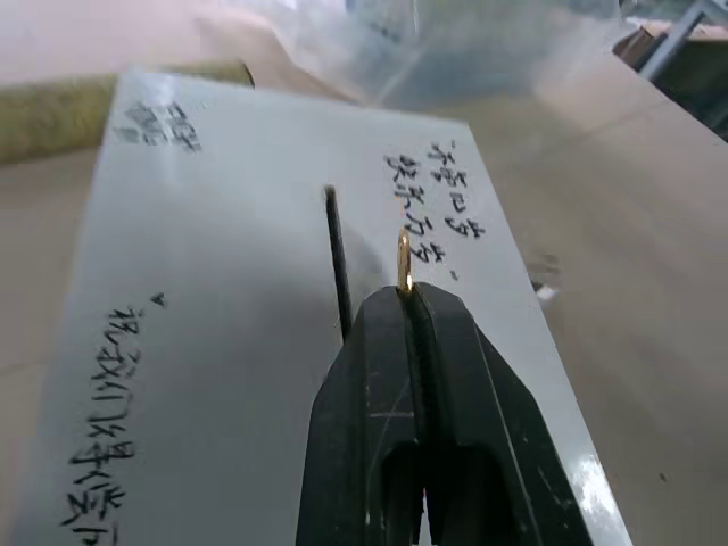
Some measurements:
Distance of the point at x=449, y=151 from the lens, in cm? about 16.3 cm
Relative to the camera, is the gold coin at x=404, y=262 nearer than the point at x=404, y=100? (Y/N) Y
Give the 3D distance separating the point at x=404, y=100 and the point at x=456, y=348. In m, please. about 0.341 m
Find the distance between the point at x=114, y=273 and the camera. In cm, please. about 10.5 cm
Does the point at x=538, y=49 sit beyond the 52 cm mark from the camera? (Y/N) N
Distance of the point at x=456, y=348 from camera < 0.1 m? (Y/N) Y
